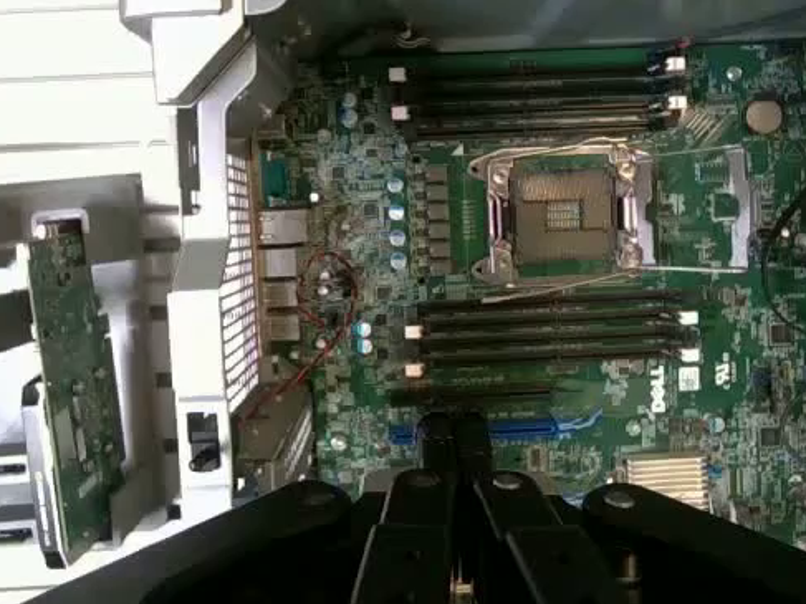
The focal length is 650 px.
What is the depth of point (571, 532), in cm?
8.8
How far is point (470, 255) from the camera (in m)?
0.361
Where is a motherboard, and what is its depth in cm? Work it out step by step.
Position in the image: (520, 237)
Endpoints: (530, 53), (542, 472)
Apparent size = √((542 - 530)² + (472 - 53)²) = 419 px
Physical size ≈ 23.3 cm
Distance = focal length · physical size / apparent size = 650 · 23.3 / 419 = 36.1 cm
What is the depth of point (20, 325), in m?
0.356
